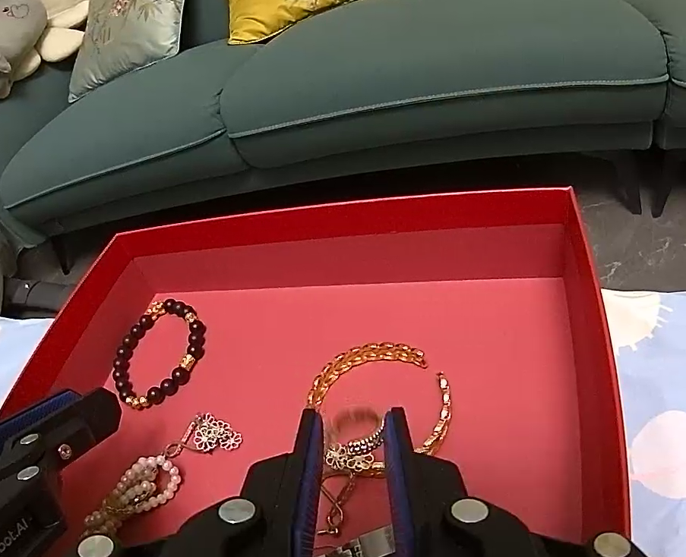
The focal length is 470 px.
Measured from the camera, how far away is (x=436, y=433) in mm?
159

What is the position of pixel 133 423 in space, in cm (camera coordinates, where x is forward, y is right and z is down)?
(20.6, -10.4, 7.1)

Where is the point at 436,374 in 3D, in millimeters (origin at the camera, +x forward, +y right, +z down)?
(177, 36, 37)

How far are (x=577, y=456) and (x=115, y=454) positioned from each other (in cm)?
20.1

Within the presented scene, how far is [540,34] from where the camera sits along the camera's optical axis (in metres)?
0.558

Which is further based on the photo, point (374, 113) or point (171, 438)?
point (374, 113)

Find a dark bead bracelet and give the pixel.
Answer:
(121,369)

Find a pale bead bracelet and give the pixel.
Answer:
(138, 483)

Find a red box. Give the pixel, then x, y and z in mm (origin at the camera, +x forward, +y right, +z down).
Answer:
(351, 210), at (204, 4, -30)

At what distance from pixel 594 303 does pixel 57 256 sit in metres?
1.395

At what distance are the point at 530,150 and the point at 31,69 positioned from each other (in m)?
1.284

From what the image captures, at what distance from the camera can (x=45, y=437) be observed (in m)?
0.129

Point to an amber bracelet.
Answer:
(343, 366)

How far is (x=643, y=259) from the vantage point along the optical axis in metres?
0.665

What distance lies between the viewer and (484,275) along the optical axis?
209 mm

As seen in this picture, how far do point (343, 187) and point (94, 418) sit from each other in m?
0.943

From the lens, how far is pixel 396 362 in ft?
0.630

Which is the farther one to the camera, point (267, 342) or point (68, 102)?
point (68, 102)

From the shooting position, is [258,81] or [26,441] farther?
[258,81]

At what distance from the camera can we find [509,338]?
0.184 metres

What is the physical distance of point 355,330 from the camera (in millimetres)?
212

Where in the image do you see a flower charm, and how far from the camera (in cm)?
(216, 434), 18.8 cm

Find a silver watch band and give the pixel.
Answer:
[351, 555]
